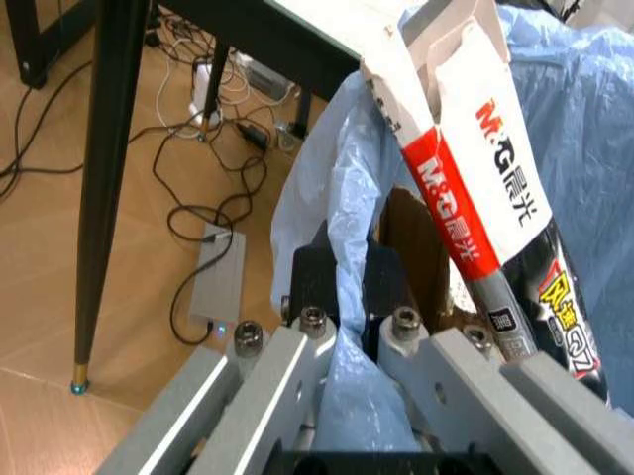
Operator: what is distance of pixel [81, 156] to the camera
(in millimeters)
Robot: 1001 millimeters.
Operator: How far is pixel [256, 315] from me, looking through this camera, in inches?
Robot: 38.6 inches.
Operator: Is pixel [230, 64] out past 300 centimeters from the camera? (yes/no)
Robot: No.
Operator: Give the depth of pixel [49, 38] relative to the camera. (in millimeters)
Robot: 1113 millimeters.
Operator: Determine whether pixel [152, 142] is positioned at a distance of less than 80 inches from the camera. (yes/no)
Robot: Yes.
